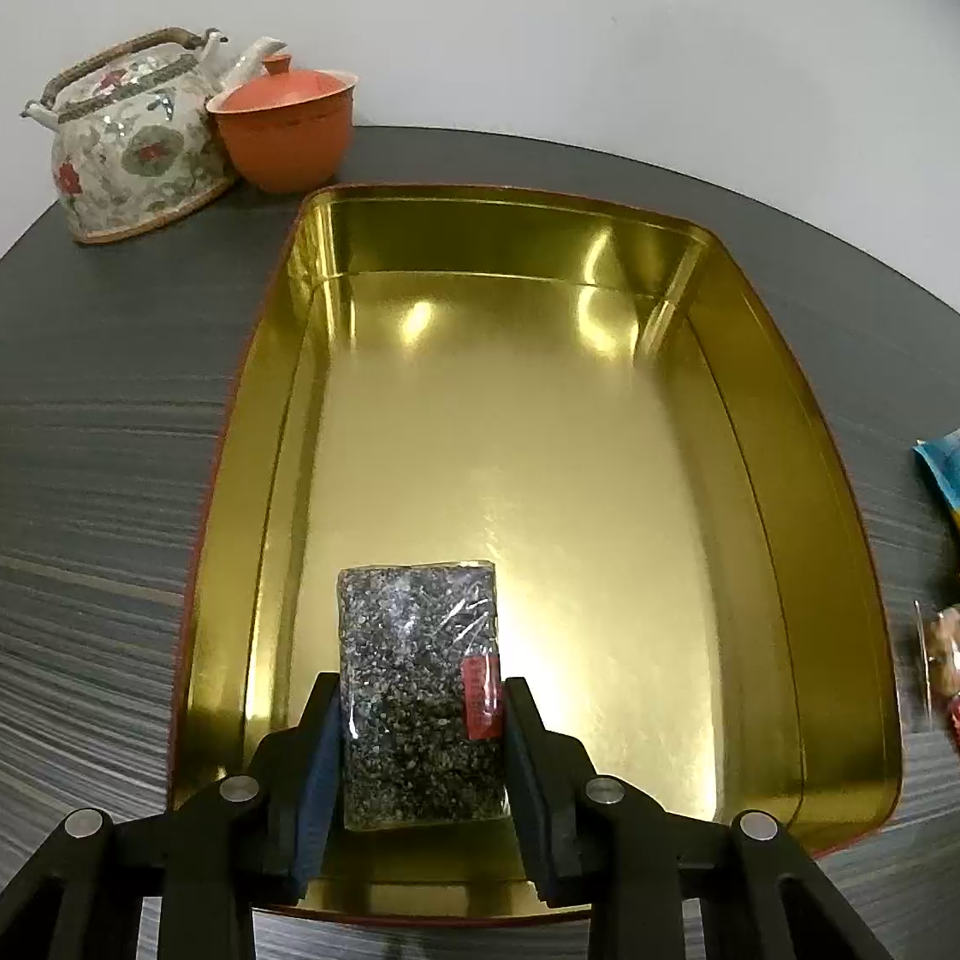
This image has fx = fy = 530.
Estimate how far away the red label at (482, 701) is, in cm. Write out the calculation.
Actual span: about 1.9 cm
Edges: (479, 655), (485, 739)
Span in pixels = sqrt((485 - 479)^2 + (739 - 655)^2) = 84 px
Distance from the camera = focal length * actual span / span in pixels = 530 * 1.9 / 84 = 12.0 cm
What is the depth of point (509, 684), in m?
0.11
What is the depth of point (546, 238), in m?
0.20
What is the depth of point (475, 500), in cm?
17.2
